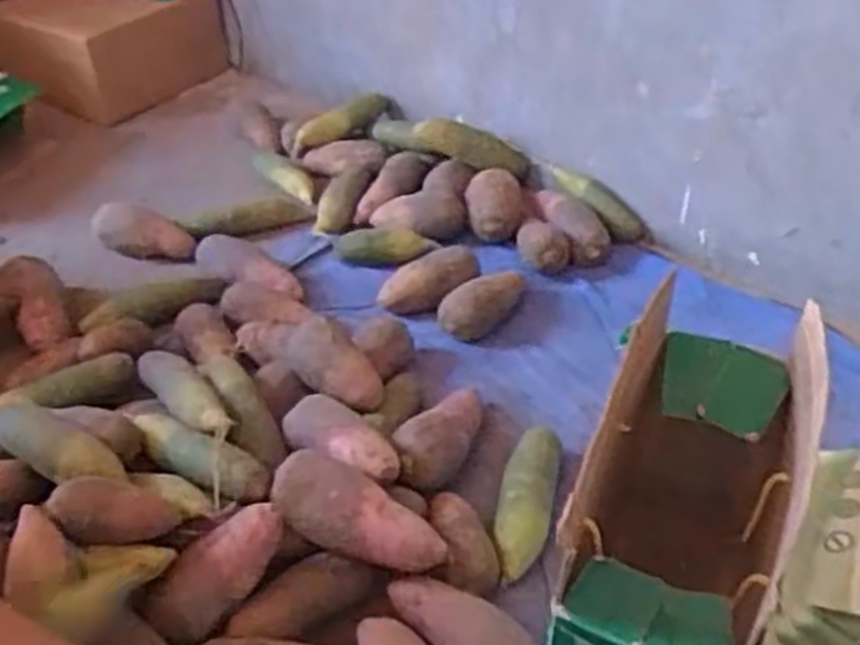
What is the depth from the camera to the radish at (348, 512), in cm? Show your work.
Edges: (276, 470), (444, 563)
Real size across the line of sight: about 20.0 cm
Size in the image = sqrt((444 - 276)^2 + (563 - 470)^2) = 192 px
Focal length: about 930 px
Distance from the camera = focal length * real size / size in the image = 930 * 20.0 / 192 = 96.9 cm
